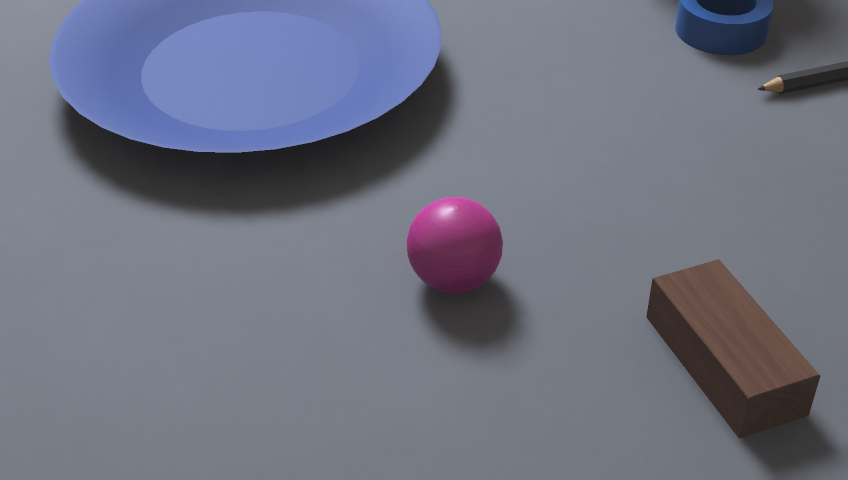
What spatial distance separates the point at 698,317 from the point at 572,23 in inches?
10.12

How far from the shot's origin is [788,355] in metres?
0.471

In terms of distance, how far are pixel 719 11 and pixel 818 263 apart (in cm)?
20.6

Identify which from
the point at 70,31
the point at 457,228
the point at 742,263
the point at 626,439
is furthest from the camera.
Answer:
the point at 70,31

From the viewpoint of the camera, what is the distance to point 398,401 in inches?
19.05

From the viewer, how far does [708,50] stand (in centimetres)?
67.0

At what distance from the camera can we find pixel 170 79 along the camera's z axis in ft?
2.118

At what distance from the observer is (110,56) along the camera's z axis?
65.0 centimetres

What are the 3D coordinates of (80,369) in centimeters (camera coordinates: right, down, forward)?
(-13.5, 5.1, 49.7)

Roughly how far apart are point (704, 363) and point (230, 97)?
0.281 m

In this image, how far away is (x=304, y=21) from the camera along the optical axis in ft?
2.259

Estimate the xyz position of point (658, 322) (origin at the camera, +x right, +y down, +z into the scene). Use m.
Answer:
(0.094, 0.033, 0.509)

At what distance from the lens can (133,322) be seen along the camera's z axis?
0.517 m

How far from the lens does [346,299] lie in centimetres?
52.7

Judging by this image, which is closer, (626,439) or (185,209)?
(626,439)

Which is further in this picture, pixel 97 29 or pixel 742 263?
pixel 97 29

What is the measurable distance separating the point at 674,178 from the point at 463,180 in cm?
9.8
